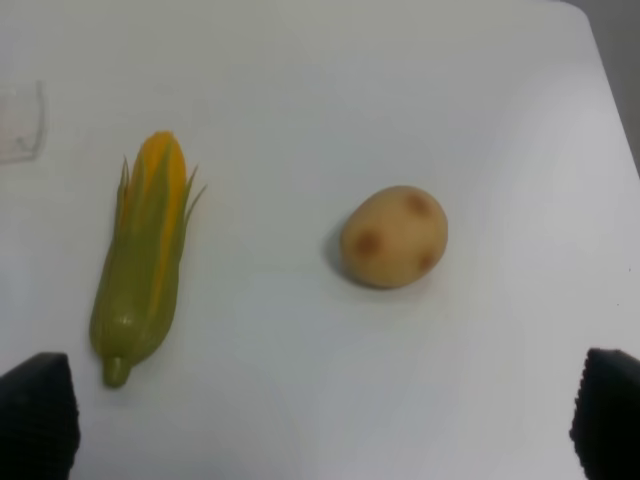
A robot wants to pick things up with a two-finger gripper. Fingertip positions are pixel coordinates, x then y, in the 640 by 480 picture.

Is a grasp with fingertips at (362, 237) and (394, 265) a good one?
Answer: No

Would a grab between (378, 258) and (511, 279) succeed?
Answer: No

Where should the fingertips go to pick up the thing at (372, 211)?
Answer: [[328, 229], [458, 253]]

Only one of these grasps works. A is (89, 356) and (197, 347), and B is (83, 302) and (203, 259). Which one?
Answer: B

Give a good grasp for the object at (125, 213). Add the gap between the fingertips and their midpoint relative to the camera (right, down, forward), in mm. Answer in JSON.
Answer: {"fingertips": [[102, 255], [199, 248]], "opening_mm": 66, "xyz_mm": [-116, 5, 420]}

